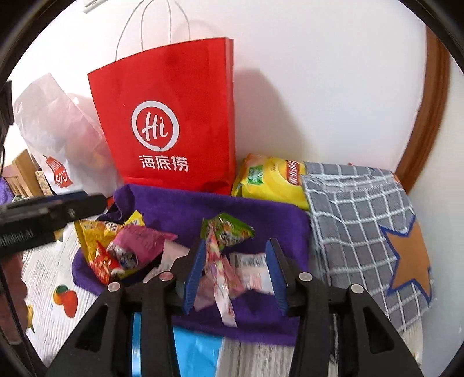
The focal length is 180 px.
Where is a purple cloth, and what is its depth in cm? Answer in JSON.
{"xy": [179, 212], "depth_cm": 30.7}
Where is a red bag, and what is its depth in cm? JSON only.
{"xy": [165, 102], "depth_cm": 19.9}
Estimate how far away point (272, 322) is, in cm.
18.1
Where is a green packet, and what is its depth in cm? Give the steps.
Location: (231, 230)
Edge pixels: (219, 213), (232, 245)
Size in the image = √((232 - 219)² + (245 - 213)²) = 35 px
Physical size ≈ 4.8 cm
Depth = focal length · physical size / size in the image = 180 · 4.8 / 35 = 24.7 cm
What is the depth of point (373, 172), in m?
0.29
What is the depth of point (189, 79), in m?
0.17
